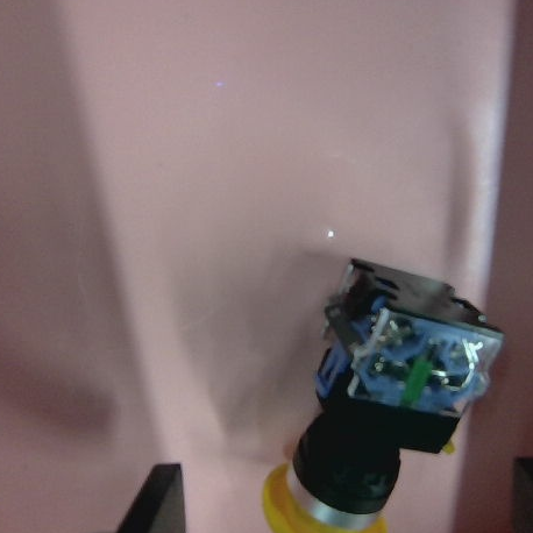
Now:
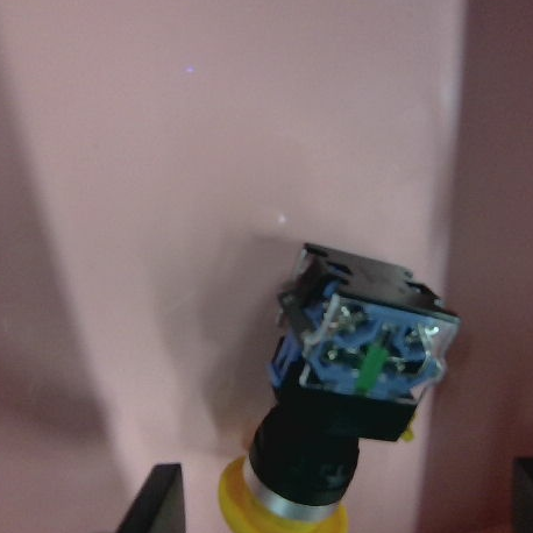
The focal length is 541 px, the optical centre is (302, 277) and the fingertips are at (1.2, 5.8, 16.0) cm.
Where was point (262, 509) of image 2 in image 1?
[305, 515]
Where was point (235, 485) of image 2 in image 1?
[279, 492]
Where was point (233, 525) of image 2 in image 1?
[277, 531]
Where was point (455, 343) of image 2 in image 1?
[498, 358]
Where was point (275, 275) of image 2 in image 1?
[321, 288]
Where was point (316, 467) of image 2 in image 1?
[359, 476]
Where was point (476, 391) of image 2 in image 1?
[513, 406]
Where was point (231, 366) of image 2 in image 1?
[274, 375]
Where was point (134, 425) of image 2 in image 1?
[181, 430]
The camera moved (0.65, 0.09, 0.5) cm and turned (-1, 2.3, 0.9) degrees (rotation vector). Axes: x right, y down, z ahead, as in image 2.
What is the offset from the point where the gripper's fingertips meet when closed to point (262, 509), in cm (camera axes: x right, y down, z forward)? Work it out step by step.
In image 1: (305, 515)
Lens distortion: small
With the camera's turn undone = (305, 515) rotated by (1, -2.3, -0.9) degrees = (287, 504)
Disparity in x = 287 - 262 = 25 px
Pixels from centre = 287 - 302 = -15 px
Depth = (focal length · move right - pixels from centre · move ahead) / disparity = (541 · 0.65 - (-15) · 0.5) / 25 = (351.65 - (-7.5)) / 25 = 359.15 / 25 = 14.4 cm
Right of the camera = (x - centre x) · depth / focal length = (262 - 302) · 14.4 / 541 = -1.1 cm
Down from the camera = (y - centre y) · depth / focal length = (509 - 277) · 14.4 / 541 = 6.2 cm
From the fingertips = (right, down, depth) - fingertips = (-1.1, 6.2, 14.4) - (1.2, 5.8, 16.0) = (-2.3, 0.4, -1.6) cm
Would closing now pinch that exact spot? maybe
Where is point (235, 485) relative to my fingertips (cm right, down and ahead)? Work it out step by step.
In image 1: (279, 492)
Lens distortion: small
With the camera's turn undone = (279, 492) rotated by (1, -2.3, -0.9) degrees = (261, 482)
Disparity in x = 261 - 235 = 26 px
Pixels from centre = 261 - 302 = -41 px
Depth = (focal length · move right - pixels from centre · move ahead) / disparity = (541 · 0.65 - (-41) · 0.5) / 26 = (351.65 - (-20.5)) / 26 = 372.15 / 26 = 14.3 cm
Right of the camera = (x - centre x) · depth / focal length = (235 - 302) · 14.3 / 541 = -1.8 cm
Down from the camera = (y - centre y) · depth / focal length = (485 - 277) · 14.3 / 541 = 5.5 cm
From the fingertips = (right, down, depth) - fingertips = (-1.8, 5.5, 14.3) - (1.2, 5.8, 16.0) = (-3.0, -0.3, -1.7) cm
Would closing now pinch that exact spot? maybe
